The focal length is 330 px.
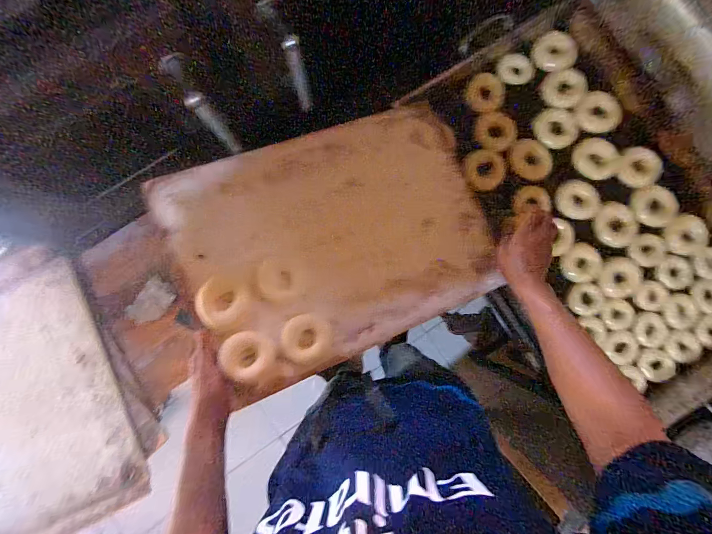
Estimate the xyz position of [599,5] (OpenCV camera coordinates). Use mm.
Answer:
(527, -568, 719)

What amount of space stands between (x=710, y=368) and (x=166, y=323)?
1.292 m

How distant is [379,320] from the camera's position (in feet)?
2.022

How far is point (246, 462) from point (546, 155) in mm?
985

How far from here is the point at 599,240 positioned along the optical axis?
2.483 feet

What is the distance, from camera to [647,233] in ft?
2.501

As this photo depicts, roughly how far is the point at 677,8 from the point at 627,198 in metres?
0.372

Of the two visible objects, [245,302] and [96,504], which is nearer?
[245,302]

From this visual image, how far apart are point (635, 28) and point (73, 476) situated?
163.8 cm

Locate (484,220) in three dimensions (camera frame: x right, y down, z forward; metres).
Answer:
(0.263, -0.095, 0.677)

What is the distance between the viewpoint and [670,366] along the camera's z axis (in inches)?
29.07

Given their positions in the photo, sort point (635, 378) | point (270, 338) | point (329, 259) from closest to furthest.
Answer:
point (270, 338) < point (329, 259) < point (635, 378)

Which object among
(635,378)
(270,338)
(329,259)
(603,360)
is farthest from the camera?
(635,378)

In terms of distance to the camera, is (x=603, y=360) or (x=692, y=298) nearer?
(x=603, y=360)

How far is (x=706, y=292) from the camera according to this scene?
2.526 ft

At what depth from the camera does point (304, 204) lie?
2.099 ft

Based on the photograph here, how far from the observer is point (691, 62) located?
683 mm

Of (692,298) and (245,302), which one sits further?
(692,298)

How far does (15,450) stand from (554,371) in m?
1.211

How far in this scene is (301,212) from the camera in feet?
2.086

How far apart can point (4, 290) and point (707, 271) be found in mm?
1702

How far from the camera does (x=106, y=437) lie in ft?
2.746

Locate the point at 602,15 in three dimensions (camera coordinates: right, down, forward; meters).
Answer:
(0.538, -0.550, 0.725)
